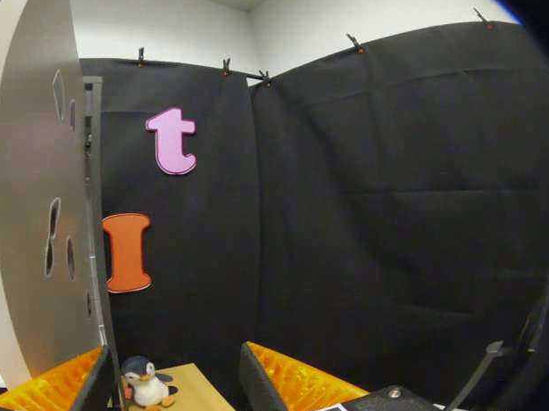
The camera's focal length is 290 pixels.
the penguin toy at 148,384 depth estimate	0.67 meters.
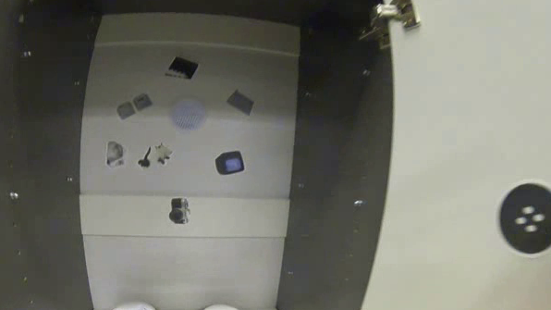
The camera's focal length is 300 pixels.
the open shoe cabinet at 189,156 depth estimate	0.49 meters.
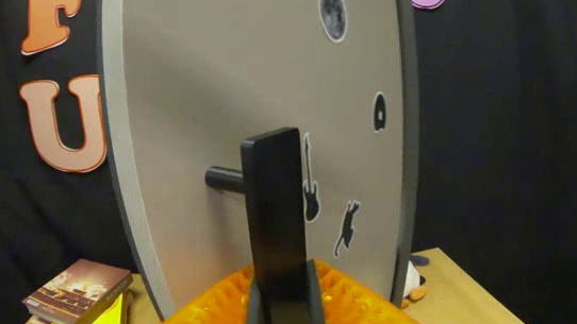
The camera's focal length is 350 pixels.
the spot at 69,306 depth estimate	0.59 meters.
